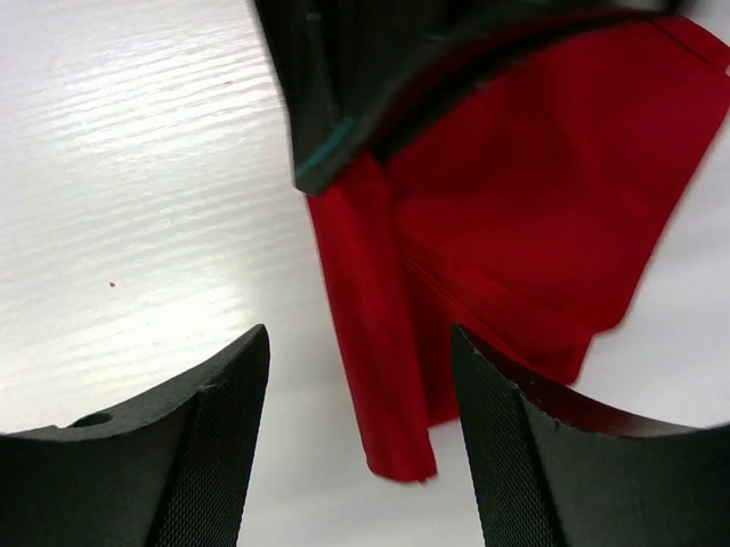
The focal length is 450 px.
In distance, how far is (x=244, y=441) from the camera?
0.395 ft

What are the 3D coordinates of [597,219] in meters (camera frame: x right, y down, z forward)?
(0.107, -0.025, 0.202)

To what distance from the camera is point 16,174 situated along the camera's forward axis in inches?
7.03

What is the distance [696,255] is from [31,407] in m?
0.312

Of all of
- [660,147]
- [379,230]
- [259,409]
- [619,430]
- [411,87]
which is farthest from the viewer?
[660,147]

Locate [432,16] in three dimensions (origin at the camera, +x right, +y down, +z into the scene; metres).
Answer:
(0.014, -0.053, 0.091)

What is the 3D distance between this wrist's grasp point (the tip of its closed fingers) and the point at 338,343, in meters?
0.044

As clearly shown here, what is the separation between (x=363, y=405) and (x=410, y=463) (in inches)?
1.37

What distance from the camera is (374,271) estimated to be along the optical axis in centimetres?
17.6

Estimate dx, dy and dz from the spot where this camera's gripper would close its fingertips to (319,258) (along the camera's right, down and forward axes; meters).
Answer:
(-0.016, -0.027, 0.034)

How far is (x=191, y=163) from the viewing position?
0.607 ft

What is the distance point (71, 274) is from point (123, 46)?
0.314 feet

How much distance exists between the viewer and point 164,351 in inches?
7.60

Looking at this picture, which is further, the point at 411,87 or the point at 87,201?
the point at 87,201

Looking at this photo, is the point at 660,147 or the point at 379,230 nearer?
the point at 379,230

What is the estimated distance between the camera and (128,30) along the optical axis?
177 millimetres

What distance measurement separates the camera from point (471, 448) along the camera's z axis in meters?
0.123

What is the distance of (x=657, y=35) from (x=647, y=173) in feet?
0.194

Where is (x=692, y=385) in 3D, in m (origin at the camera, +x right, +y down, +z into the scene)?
(0.166, 0.056, 0.221)

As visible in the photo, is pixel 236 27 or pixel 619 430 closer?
pixel 619 430

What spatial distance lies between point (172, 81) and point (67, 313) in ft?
0.351

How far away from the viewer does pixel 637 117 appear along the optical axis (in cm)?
19.8

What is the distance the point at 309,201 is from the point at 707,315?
20.2 cm

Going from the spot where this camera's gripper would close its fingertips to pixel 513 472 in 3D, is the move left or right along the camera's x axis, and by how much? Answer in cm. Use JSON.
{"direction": "right", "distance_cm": 3.2}

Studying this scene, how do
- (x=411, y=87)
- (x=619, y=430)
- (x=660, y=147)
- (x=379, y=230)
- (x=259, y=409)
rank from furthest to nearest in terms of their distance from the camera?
(x=660, y=147)
(x=379, y=230)
(x=259, y=409)
(x=411, y=87)
(x=619, y=430)

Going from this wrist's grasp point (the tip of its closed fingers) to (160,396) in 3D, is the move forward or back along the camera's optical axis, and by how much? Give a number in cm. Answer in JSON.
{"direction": "back", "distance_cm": 5.8}

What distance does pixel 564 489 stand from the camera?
67mm
